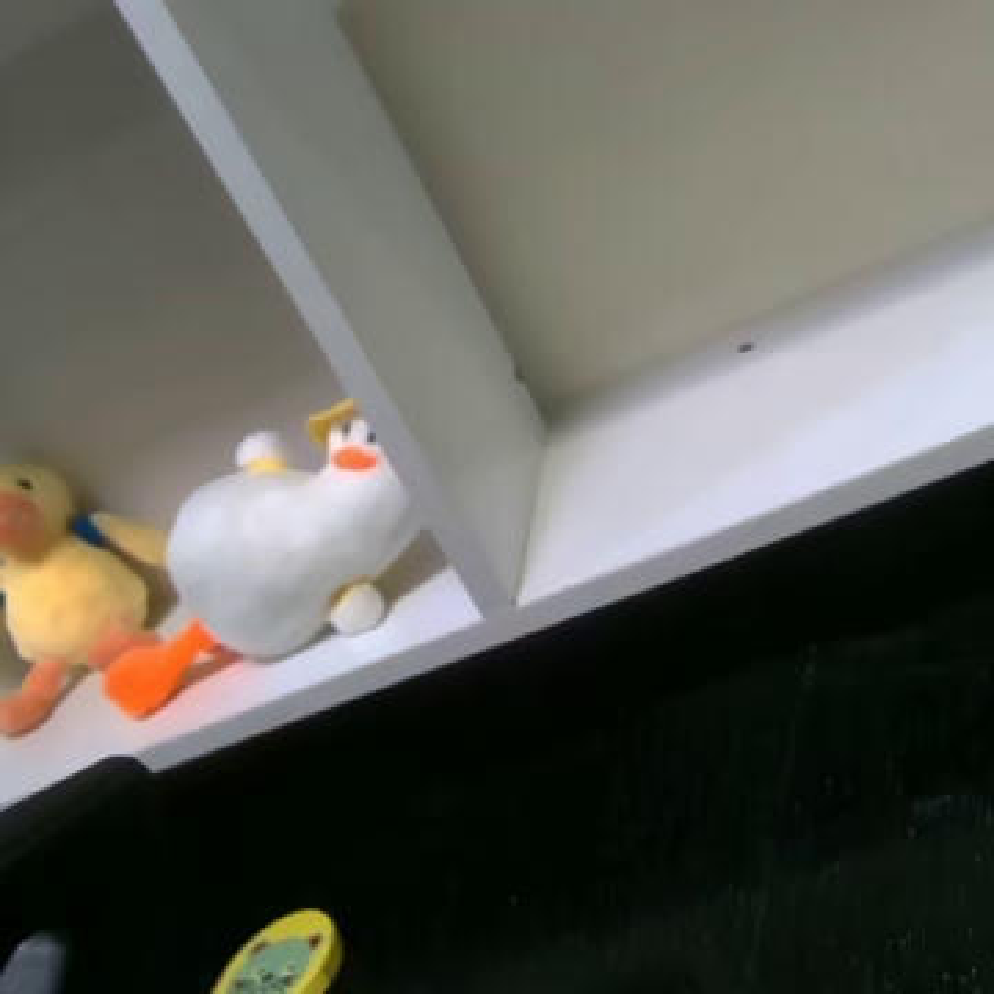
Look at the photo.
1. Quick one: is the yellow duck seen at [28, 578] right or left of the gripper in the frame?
left
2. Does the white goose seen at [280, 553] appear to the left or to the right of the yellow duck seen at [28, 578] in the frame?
right
